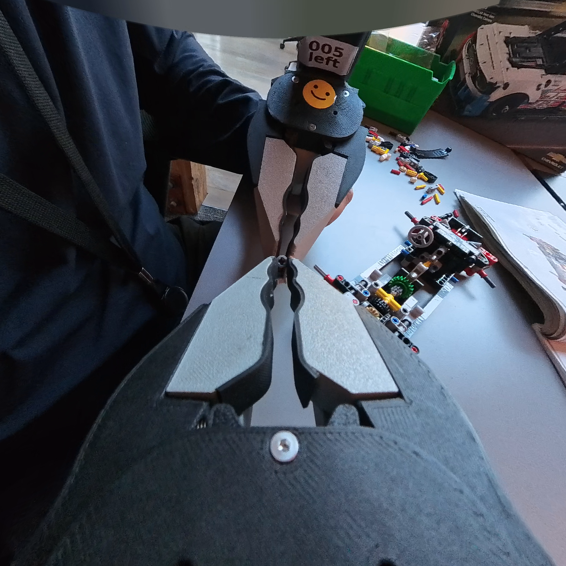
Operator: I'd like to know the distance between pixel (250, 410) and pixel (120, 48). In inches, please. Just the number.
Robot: 11.4
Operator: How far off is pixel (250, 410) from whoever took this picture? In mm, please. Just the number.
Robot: 161
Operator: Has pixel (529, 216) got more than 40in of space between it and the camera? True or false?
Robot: False.
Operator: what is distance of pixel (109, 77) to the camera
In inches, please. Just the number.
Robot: 7.1
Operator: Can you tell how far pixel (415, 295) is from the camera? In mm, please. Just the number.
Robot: 254
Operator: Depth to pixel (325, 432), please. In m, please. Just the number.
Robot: 0.052
